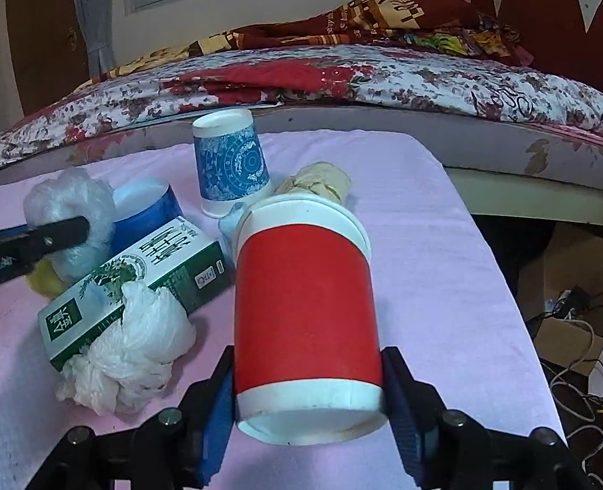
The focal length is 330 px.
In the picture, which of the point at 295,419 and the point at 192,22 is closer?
the point at 295,419

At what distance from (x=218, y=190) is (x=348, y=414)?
229 millimetres

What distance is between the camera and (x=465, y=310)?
186mm

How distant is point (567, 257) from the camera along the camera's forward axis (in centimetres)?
65.6

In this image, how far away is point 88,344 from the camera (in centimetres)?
14.8

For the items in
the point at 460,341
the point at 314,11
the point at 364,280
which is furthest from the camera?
the point at 314,11

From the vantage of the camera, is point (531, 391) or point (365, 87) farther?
point (365, 87)

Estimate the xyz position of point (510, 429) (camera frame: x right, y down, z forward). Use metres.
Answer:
(0.107, 0.092, 0.120)

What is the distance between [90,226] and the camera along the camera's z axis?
7.05 inches

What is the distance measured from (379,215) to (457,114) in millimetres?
317

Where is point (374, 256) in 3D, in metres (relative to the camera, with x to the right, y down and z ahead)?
(0.053, 0.008, 0.233)

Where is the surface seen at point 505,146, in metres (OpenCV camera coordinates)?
(0.355, -0.181, 0.472)

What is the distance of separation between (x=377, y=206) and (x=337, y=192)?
5.1cm

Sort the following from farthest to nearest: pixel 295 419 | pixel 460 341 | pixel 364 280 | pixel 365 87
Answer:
pixel 365 87
pixel 460 341
pixel 364 280
pixel 295 419

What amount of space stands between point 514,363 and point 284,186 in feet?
0.708

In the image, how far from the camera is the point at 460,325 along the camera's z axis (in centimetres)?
17.7

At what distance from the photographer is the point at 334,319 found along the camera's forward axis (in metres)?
0.099

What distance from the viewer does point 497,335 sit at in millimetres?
167

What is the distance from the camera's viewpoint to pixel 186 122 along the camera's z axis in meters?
0.484

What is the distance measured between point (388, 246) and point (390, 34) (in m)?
1.216

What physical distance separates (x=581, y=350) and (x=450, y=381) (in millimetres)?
672

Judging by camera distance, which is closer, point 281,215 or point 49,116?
point 281,215

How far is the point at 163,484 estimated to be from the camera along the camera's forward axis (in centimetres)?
4.9
